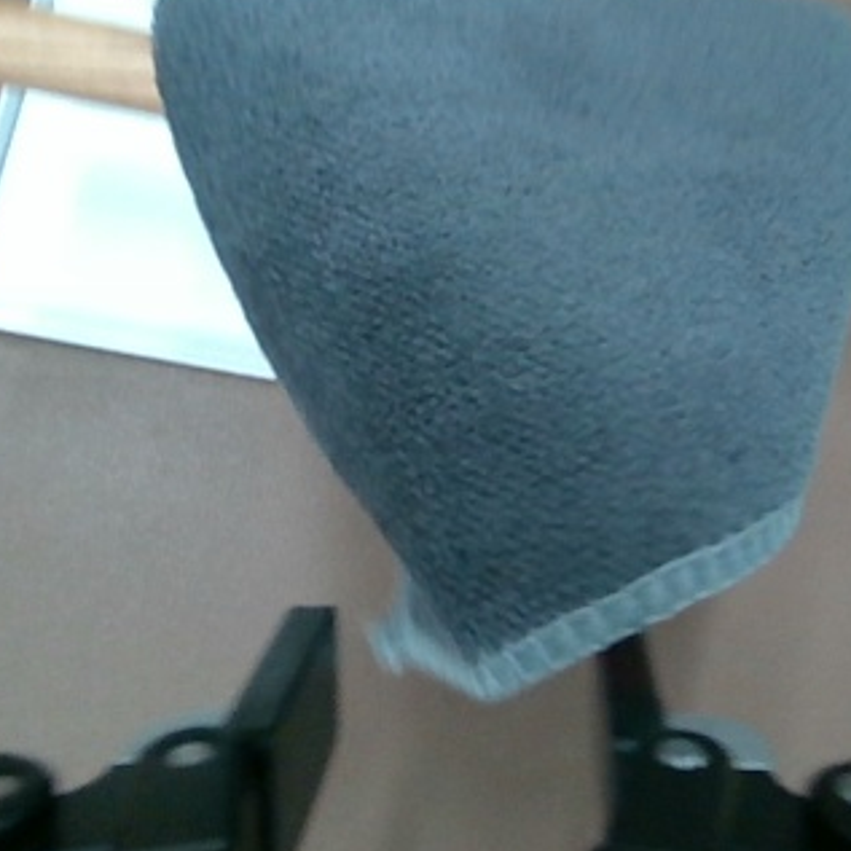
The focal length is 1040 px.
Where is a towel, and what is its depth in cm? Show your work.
Location: (540, 205)
Edge pixels: (205, 218), (831, 378)
Size in pixels = √((831 − 205)² + (378 − 218)²) = 646 px
True size ≈ 8.6 cm
Depth = focal length × true size ÷ size in pixels = 1040 × 8.6 ÷ 646 = 13.8 cm
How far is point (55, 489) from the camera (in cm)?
26.8
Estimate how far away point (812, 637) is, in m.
0.295
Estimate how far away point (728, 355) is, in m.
0.134
